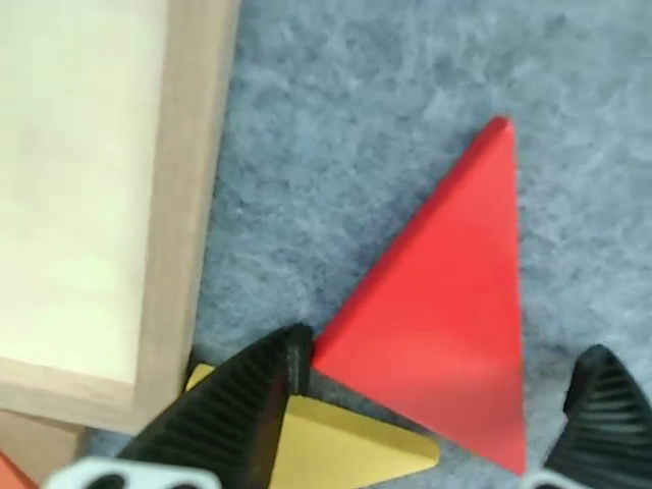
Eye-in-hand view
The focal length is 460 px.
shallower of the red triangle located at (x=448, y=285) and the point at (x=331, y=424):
the red triangle located at (x=448, y=285)
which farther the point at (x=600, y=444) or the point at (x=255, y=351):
the point at (x=255, y=351)
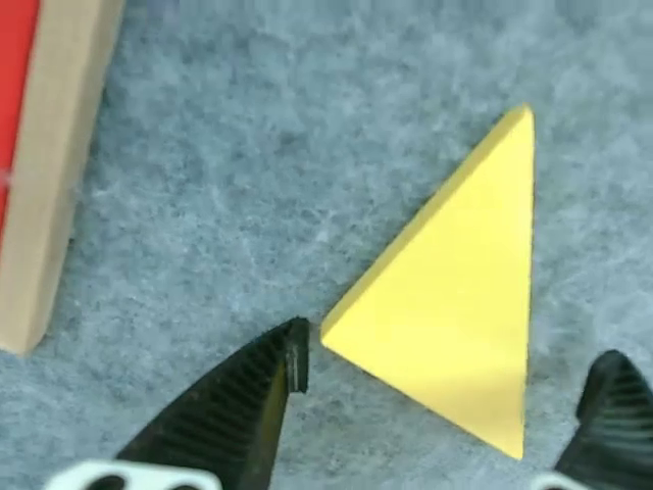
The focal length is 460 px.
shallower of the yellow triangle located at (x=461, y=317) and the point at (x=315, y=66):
the point at (x=315, y=66)
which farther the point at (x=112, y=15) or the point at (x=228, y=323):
the point at (x=228, y=323)
